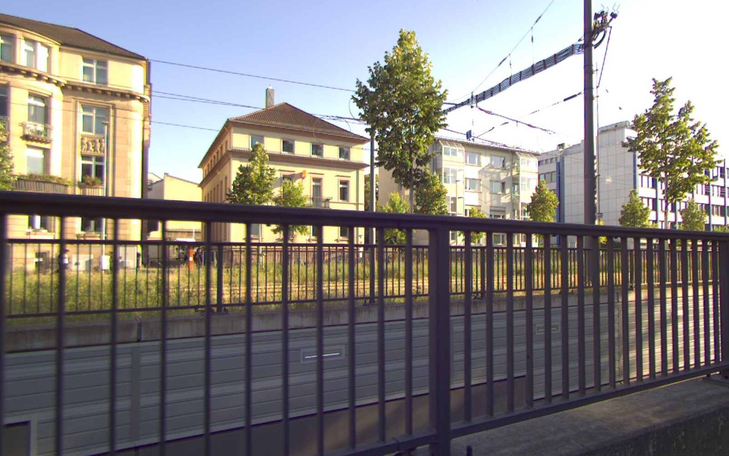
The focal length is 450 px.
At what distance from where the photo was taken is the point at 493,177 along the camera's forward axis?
176 feet

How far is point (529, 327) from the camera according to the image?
9.04 m

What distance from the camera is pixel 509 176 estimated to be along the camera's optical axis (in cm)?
5489

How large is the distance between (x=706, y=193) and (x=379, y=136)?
8704 centimetres

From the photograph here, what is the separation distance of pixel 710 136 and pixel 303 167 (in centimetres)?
3441

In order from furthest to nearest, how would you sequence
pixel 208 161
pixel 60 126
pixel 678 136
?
pixel 208 161, pixel 60 126, pixel 678 136

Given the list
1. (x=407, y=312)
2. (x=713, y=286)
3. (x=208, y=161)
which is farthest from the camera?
(x=208, y=161)

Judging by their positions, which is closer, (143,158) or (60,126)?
(60,126)

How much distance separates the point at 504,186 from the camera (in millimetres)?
54336

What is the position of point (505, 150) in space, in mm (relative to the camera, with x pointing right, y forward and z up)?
(17439, 54616, 9219)

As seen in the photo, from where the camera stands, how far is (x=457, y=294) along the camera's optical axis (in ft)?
32.1

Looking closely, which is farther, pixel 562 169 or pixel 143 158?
pixel 562 169

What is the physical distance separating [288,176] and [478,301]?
36.1m

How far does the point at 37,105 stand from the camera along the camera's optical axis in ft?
112

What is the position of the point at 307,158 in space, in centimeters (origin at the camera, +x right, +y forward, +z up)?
(-539, 4340, 632)

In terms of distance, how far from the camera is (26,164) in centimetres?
3386

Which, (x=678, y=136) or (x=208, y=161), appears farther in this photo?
(x=208, y=161)

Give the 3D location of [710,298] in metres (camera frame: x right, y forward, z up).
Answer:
(2.37, 2.92, -0.46)

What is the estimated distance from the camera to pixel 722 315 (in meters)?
2.91

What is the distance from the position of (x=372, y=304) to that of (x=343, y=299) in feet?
2.25

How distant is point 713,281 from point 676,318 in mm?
571

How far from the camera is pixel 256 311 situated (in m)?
6.69

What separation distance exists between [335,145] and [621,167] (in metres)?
47.7
